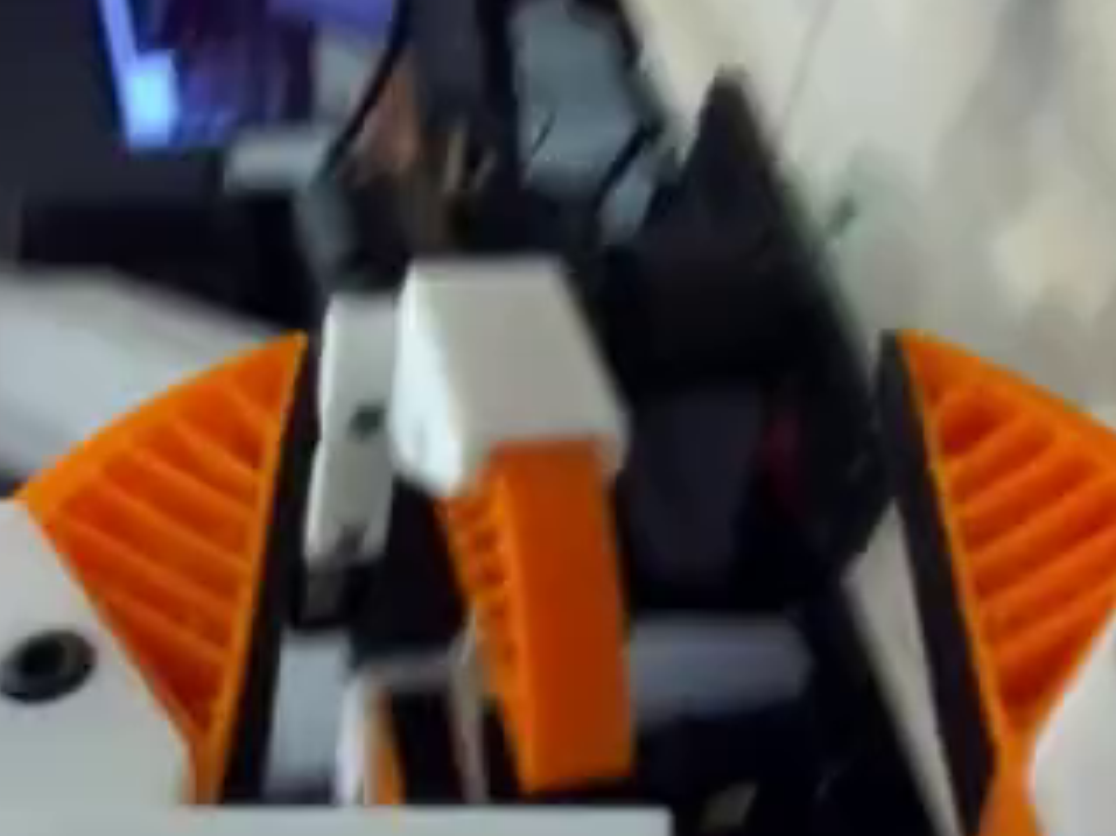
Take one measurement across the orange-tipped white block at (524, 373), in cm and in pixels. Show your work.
Actual size ~ 4.4 cm
Edges: (394, 380), (607, 369)
Apparent size = sqrt((607 - 394)**2 + (380 - 369)**2) = 213 px
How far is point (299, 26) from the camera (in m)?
2.218
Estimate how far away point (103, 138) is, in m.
3.157
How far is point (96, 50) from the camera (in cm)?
220.8
